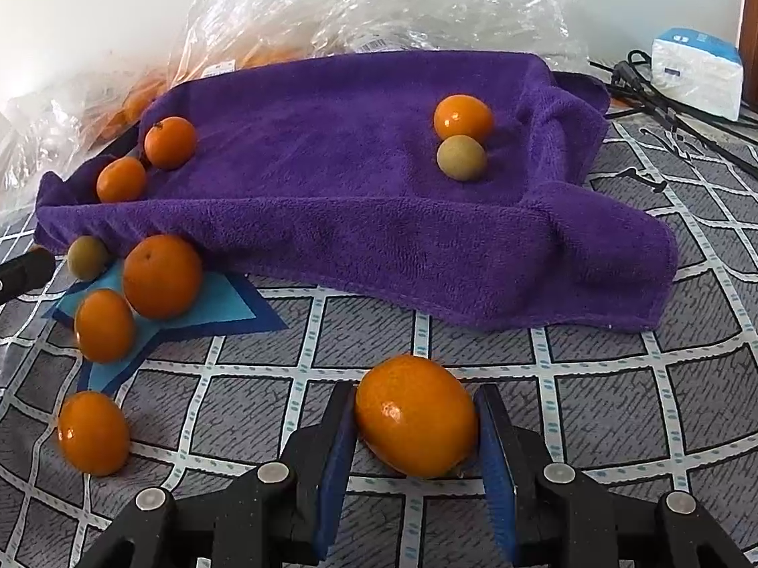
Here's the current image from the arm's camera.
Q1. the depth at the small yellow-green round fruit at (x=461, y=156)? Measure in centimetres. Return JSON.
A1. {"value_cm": 19.5}

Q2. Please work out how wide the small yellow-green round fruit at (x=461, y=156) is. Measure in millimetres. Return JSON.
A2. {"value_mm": 25}

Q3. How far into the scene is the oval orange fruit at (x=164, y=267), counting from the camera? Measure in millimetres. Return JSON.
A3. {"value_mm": 154}

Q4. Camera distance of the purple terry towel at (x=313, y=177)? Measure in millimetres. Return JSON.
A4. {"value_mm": 223}

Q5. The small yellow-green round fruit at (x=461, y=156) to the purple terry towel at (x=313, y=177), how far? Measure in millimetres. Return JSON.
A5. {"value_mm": 85}

